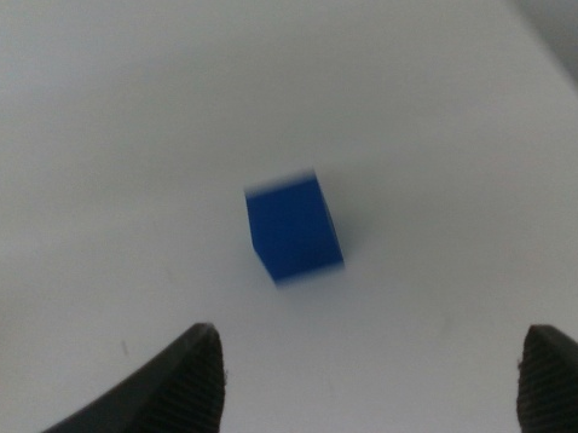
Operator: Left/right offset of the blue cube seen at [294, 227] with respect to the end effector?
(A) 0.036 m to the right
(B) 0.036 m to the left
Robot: (B)
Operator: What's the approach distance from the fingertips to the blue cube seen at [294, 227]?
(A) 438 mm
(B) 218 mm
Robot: (B)
